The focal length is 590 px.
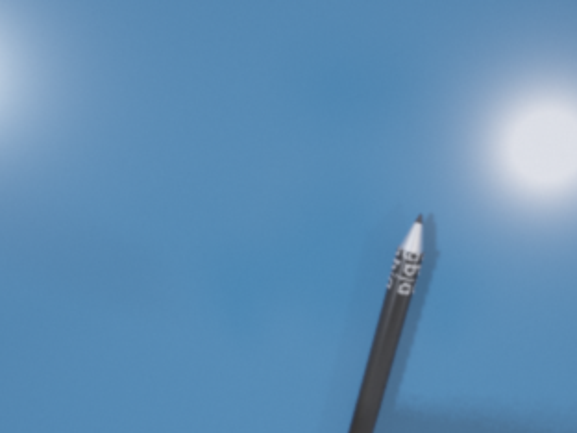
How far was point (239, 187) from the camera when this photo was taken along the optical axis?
0.174 metres

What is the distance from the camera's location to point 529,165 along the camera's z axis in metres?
0.162

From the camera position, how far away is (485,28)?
15.8 centimetres

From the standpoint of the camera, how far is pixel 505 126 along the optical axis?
0.530ft

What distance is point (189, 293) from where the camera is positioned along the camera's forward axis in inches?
7.15
